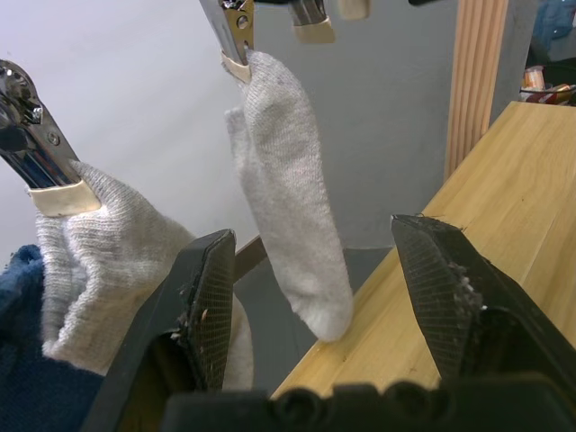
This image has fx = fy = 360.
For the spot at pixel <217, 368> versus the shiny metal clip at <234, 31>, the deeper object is the shiny metal clip at <234, 31>.
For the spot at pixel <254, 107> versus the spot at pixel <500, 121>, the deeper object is the spot at pixel <500, 121>.
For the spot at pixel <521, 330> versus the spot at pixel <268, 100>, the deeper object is the spot at pixel <268, 100>.
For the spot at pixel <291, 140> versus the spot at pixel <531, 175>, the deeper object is the spot at pixel <531, 175>.
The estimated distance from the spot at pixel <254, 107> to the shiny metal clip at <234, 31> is 3 centimeters.
